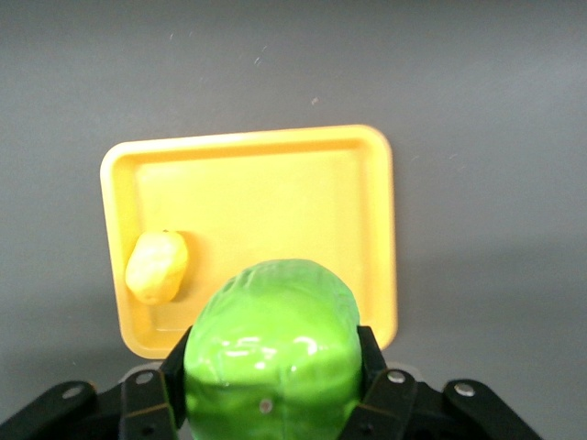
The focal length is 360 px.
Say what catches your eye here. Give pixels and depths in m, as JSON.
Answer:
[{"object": "round bright green apple", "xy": [270, 353], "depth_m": 0.108}, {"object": "flat yellow-orange plastic tray", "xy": [385, 229], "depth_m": 0.397}]

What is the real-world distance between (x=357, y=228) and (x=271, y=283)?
302mm

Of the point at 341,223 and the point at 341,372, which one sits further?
the point at 341,223

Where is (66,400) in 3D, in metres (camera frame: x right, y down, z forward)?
(-0.066, 0.051, 0.101)

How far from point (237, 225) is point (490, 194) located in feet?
0.98

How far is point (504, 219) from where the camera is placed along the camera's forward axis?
412 millimetres

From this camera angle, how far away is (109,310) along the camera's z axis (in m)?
0.45

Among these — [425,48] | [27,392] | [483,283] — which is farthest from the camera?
[27,392]

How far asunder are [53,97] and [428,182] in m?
0.45

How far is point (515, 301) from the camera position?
424 millimetres

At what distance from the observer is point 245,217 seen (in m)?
0.42

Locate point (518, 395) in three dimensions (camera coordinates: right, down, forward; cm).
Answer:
(27.9, 21.8, 44.0)

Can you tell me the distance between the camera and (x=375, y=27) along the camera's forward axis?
391 millimetres

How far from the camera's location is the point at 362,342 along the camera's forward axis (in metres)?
0.14

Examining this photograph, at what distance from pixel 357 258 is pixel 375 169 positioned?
0.354ft

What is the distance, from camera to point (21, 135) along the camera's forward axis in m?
0.42

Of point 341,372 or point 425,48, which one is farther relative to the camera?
point 425,48

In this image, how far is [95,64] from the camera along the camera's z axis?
41.0cm
